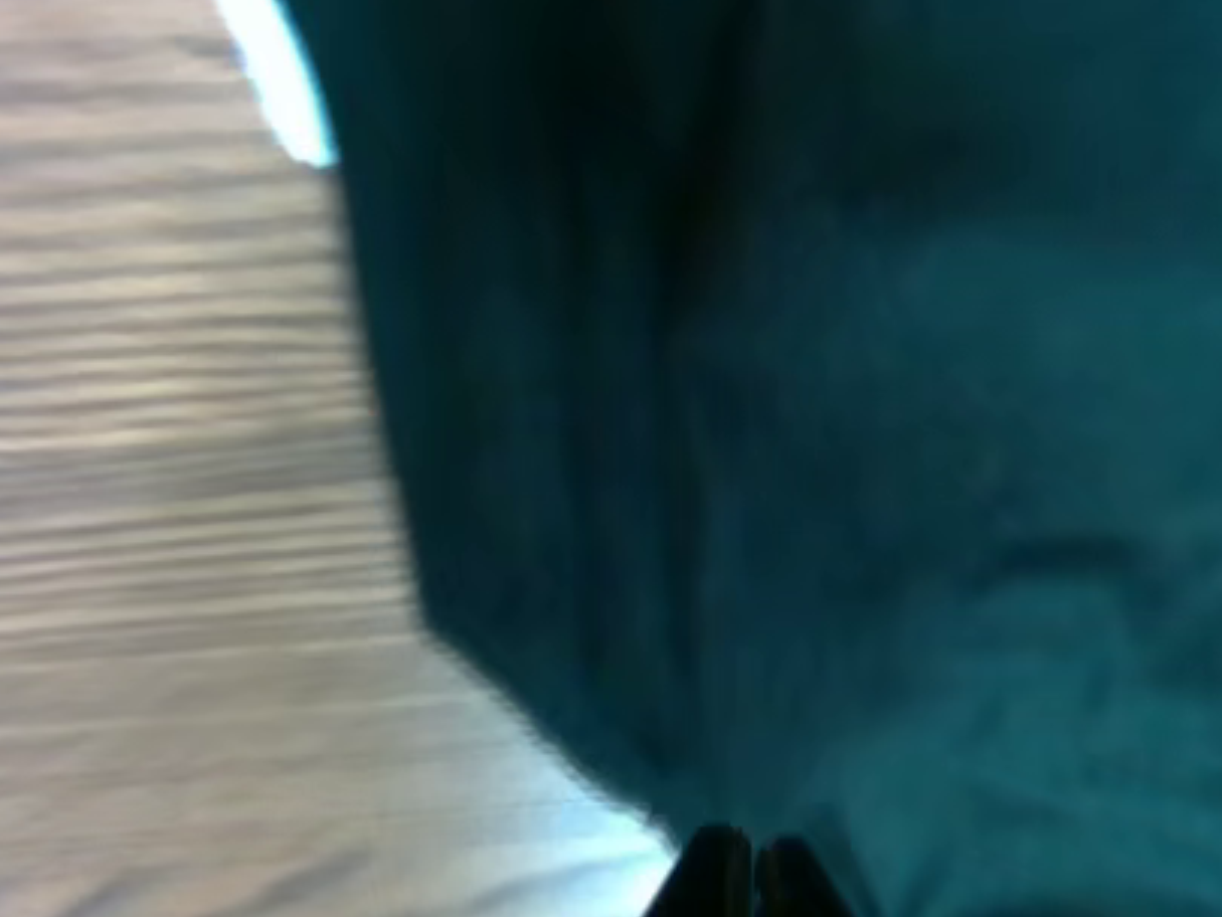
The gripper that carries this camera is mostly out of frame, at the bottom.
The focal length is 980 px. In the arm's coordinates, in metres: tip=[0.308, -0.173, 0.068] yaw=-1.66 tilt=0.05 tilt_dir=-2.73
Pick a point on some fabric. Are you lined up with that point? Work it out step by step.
Fabric: at (1045, 360)
Going straight down, the gripper lands at: (744, 518)
Offset right in the image ≈ 0.045 m
Offset up in the image ≈ 0.027 m
Image right, in the arm's axes = (cos(yaw), sin(yaw)) = (cos(-1.66), sin(-1.66)) = (-0.089, -0.996)
Image up, in the arm's axes = (-sin(yaw), cos(yaw)) = (0.996, -0.089)
Move = offset right × image right + offset up × image up = 0.045 × (-0.089, -0.996) + 0.027 × (0.996, -0.089) = (0.023, -0.047) m
New position = tip + move = (0.308, -0.173) + (0.023, -0.047) = (0.331, -0.220) m
Length of the move = √(0.023² + (-0.047)²) = 0.052 m
Lined up (within 0.02 m)? 0.052 ≥ 0.02, so no
